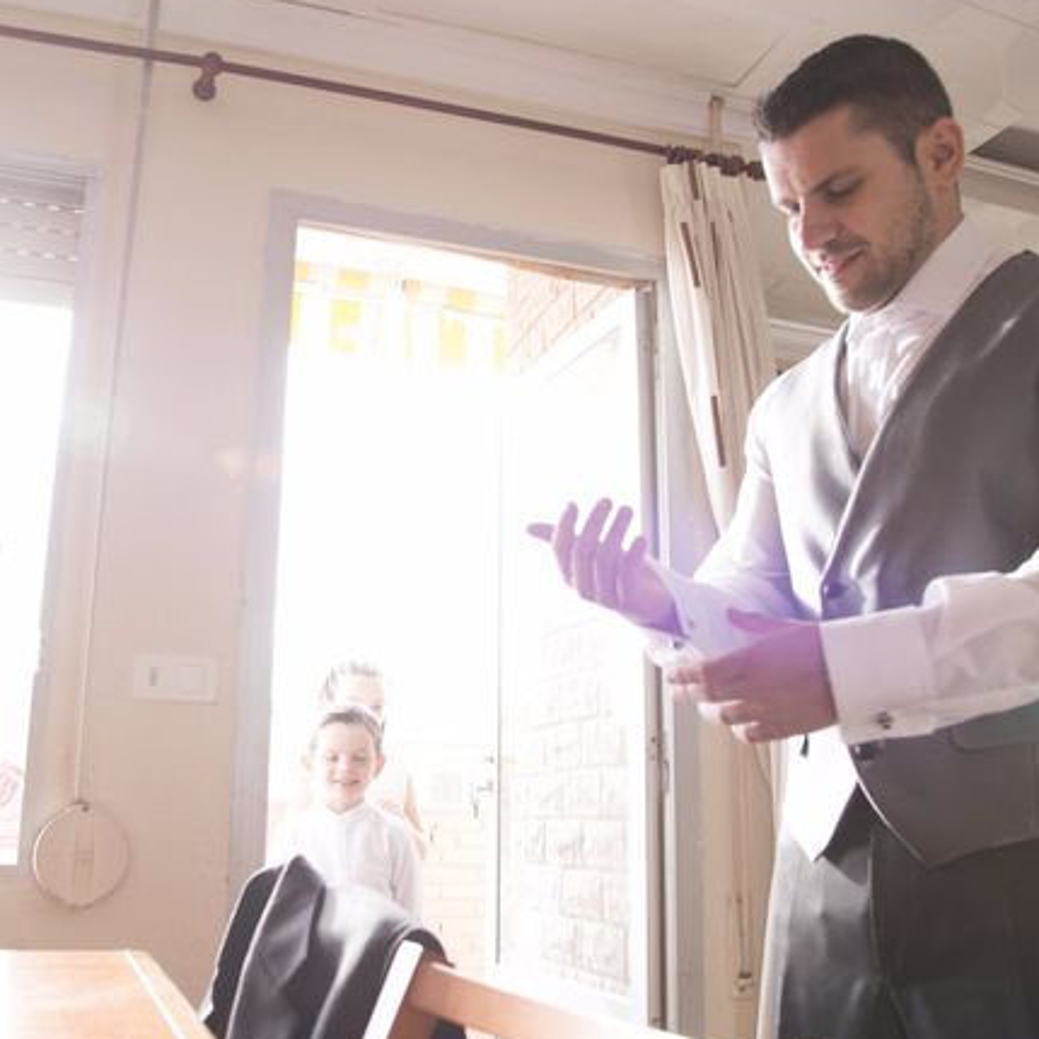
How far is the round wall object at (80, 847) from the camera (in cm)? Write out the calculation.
Edges: (80, 798), (80, 909)
Actual size ≈ 22.9 cm
Apparent size = 909 - 798 = 111 px
Focal length ≈ 1180 px
Distance = focal length × actual size / apparent size = 1180 × 22.9 / 111 = 243.4 cm
